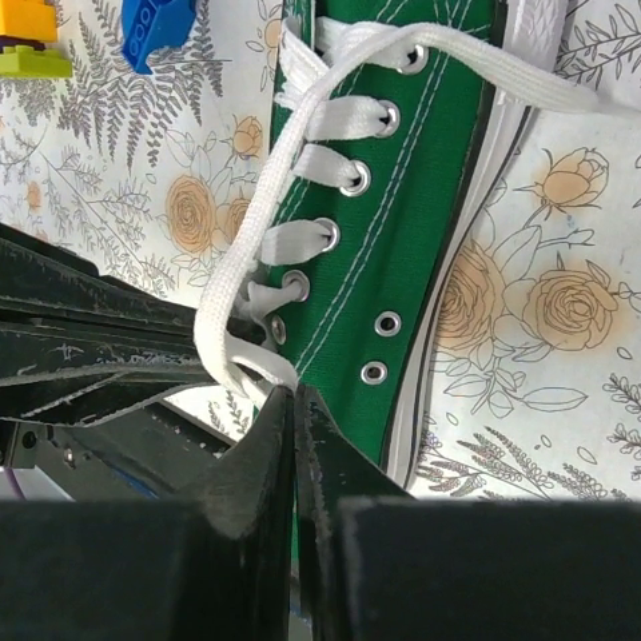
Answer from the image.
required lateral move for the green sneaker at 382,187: right
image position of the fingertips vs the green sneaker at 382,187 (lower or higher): lower
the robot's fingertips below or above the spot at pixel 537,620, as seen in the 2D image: above
